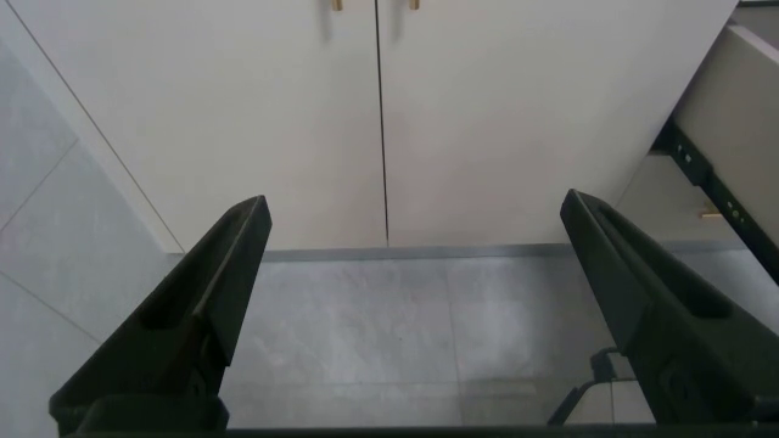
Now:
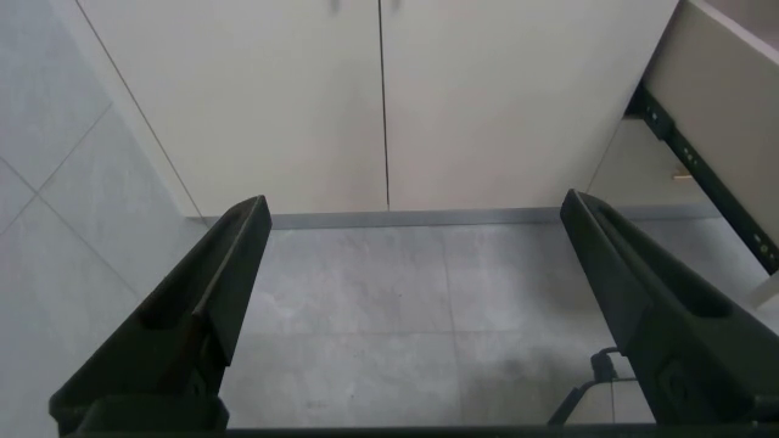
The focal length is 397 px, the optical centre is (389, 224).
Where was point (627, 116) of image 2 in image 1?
[654, 151]
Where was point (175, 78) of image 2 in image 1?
[146, 114]
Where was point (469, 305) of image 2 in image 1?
[475, 351]
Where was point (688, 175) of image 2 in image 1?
[716, 213]
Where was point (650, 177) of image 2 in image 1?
[674, 212]
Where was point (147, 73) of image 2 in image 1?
[114, 109]
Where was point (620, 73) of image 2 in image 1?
[648, 108]
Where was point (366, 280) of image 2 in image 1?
[364, 321]
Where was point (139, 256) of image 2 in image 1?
[111, 306]
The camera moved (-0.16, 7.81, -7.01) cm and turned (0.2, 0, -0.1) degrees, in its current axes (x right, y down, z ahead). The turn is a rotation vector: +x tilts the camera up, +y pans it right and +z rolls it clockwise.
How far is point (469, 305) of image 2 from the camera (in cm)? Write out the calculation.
In image 1: (475, 351)
Lens distortion: small
Without the rotation = (475, 351) rotated by (-0.2, 0, 0.1) degrees = (475, 353)
Parallax in y = 353 - 305 = 48 px
Pixels from centre = 353 - 224 = 129 px
Depth = (focal length * move down - pixels from centre * move ahead) / parallax = (397 * 7.81 - 129 * (-7.01)) / 48 = (3100.57 - (-904.29)) / 48 = 4004.86 / 48 = 83.4 cm
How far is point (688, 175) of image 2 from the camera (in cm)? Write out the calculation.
In image 1: (716, 213)
Lens distortion: small
Without the rotation = (716, 213) rotated by (-0.2, 0, 0.1) degrees = (716, 215)
Parallax in y = 215 - 175 = 40 px
Pixels from centre = 215 - 224 = -9 px
Depth = (focal length * move down - pixels from centre * move ahead) / parallax = (397 * 7.81 - (-9) * (-7.01)) / 40 = (3100.57 - 63.09) / 40 = 3037.48 / 40 = 75.9 cm
